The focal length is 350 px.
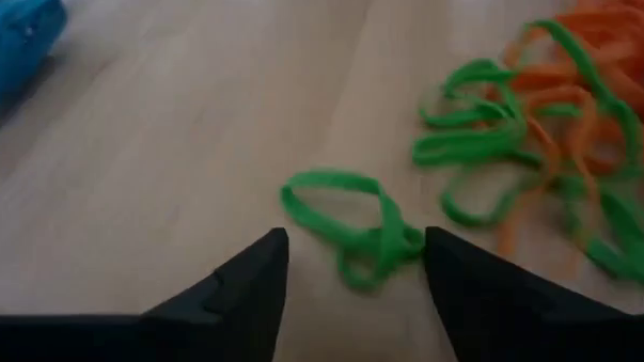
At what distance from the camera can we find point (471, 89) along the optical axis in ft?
0.444

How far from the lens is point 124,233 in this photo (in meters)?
0.126

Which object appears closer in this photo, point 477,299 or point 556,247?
point 477,299

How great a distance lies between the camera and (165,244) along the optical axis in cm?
12.1

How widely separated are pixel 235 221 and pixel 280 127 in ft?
0.145

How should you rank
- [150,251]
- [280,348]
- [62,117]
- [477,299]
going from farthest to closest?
[62,117], [150,251], [280,348], [477,299]

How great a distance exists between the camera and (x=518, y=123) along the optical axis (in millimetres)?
119

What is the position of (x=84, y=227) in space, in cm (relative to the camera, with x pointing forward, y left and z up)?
(12.9, 8.8, -1.7)

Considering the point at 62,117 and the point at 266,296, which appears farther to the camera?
the point at 62,117

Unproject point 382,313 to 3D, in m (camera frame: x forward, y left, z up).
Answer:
(0.100, -0.018, -0.039)

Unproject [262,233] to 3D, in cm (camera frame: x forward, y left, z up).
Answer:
(11.9, 2.0, -1.8)

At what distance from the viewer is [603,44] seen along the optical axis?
123mm

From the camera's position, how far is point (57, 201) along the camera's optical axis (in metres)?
0.138

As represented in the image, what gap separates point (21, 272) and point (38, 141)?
66 millimetres

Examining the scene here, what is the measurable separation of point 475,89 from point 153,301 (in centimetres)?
13.9

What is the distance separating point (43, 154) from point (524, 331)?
7.39 inches

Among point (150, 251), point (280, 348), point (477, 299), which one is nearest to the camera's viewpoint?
point (477, 299)

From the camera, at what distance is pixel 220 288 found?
0.067 m

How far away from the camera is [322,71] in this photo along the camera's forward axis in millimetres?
159

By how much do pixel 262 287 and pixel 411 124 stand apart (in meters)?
0.089

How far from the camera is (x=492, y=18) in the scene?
0.164 metres

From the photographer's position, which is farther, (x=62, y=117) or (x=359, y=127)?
(x=62, y=117)

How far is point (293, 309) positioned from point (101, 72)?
0.161 meters
